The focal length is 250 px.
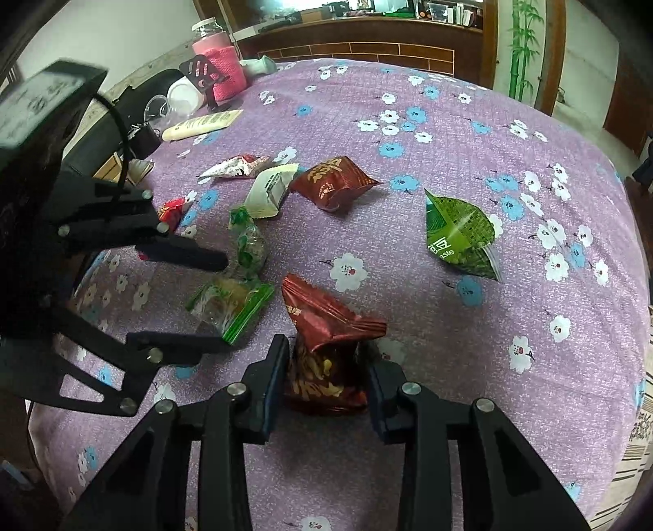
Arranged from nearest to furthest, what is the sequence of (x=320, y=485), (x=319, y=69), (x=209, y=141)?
1. (x=320, y=485)
2. (x=209, y=141)
3. (x=319, y=69)

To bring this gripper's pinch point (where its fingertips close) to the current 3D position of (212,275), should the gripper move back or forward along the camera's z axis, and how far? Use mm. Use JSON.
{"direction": "forward", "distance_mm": 37}

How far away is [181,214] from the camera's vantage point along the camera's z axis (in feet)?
0.677

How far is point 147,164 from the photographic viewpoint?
0.285m

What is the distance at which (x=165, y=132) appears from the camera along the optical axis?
0.301 m

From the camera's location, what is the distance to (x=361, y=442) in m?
0.101

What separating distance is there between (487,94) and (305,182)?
1.046 ft

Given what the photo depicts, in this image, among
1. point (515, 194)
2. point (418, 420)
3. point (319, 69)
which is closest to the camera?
point (418, 420)

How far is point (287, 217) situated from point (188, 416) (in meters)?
0.146

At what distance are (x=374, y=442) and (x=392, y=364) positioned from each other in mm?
45

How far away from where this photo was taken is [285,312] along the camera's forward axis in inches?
5.62

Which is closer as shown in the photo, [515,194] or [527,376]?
[527,376]

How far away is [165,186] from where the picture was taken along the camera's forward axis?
0.244 metres

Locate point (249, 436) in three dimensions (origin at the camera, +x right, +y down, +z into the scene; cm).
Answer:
(-2.2, 4.9, 6.3)

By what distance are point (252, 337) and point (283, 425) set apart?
0.053 m

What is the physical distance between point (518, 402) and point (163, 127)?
2.015 ft

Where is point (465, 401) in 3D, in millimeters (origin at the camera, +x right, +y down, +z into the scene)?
(71, 62, 100)

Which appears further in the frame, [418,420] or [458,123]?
[458,123]

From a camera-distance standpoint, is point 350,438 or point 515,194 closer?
point 350,438

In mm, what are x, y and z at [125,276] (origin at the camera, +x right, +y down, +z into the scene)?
(-191, 0, 187)

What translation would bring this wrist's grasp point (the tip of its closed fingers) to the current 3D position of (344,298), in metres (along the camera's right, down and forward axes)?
(0.011, -0.024, 0.011)

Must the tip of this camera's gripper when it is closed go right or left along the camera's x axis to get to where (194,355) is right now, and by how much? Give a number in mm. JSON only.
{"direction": "left", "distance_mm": 65}

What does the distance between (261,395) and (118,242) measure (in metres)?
0.111

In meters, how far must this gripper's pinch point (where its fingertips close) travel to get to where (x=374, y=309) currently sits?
0.033

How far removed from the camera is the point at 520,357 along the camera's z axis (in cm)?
10.1

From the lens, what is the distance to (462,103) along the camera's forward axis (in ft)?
0.701

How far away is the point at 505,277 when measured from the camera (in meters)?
0.124
